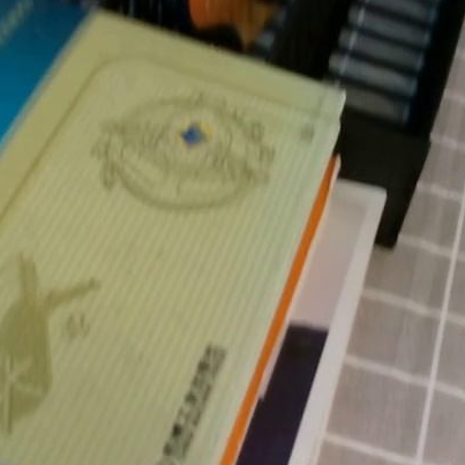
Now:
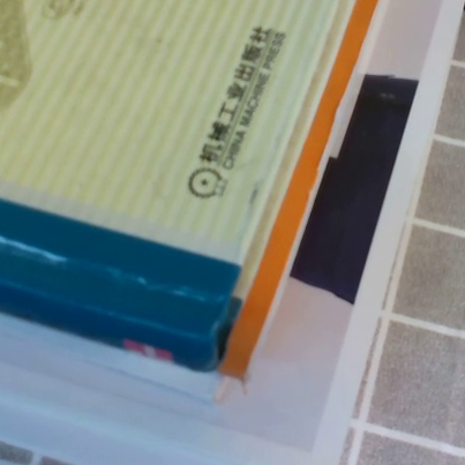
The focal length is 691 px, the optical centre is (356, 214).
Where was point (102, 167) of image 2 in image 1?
[94, 460]
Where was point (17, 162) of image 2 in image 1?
[36, 455]
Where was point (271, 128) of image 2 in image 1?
[214, 427]
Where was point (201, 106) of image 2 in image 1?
[166, 410]
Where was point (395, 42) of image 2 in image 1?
[314, 297]
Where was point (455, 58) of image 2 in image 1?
[364, 288]
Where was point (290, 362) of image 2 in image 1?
out of view
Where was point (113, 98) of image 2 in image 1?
[105, 404]
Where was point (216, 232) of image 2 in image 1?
out of view
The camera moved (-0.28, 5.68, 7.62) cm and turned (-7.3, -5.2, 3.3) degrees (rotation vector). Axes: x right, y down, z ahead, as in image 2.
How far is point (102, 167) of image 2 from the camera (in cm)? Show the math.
In image 1: (94, 460)
Lens distortion: small
Corrected for the turn = (94, 460) rotated by (7.3, 5.2, -3.3) degrees = (183, 371)
Disparity in y = 371 − 167 = 204 px
Pixels from centre = 371 − 214 = 157 px
Depth = (focal length × move down − pixels from centre × move ahead) / disparity = (691 × 5.68 − 157 × 7.62) / 204 = (3924.88 − 1196.34) / 204 = 2728.54 / 204 = 13.4 cm
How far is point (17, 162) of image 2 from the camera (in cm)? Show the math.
In image 1: (36, 455)
Lens distortion: too large to triangulate
Depth ≈ 13.6 cm
